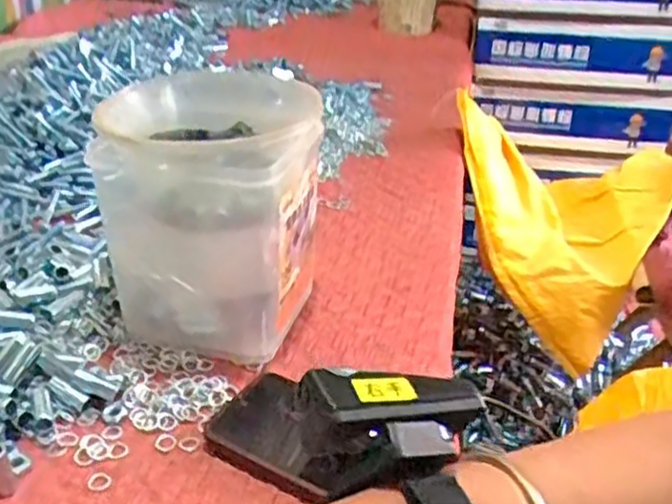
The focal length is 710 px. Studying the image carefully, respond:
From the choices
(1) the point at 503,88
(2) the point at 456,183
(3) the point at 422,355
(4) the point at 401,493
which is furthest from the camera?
(1) the point at 503,88

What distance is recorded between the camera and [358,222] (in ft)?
2.479

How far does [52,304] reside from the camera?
0.593 metres

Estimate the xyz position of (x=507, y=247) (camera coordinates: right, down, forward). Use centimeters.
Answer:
(22.5, -0.6, 92.8)

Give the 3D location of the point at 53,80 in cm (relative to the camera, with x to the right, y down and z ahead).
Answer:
(-36.8, -22.3, 92.0)

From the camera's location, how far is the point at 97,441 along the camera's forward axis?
1.583 feet

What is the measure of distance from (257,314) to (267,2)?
1212 mm

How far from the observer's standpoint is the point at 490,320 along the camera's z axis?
1196 mm

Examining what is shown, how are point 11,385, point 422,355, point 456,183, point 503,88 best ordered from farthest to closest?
point 503,88 → point 456,183 → point 422,355 → point 11,385

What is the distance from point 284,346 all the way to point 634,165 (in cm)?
99.9

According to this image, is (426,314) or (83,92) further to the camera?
(83,92)

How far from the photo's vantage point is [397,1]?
1413 millimetres

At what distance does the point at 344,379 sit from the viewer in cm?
26.9

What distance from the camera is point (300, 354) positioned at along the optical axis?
57.4 cm

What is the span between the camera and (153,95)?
0.551 metres

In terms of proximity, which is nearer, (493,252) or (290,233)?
(290,233)

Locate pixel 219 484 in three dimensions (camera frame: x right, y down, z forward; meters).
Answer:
(-0.076, 0.150, 0.456)

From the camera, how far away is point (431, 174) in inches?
34.63

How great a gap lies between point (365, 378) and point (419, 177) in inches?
24.49

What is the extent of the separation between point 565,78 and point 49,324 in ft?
3.802

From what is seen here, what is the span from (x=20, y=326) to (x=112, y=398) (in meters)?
0.116

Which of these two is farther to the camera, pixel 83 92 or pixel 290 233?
pixel 83 92

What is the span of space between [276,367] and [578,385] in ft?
2.137
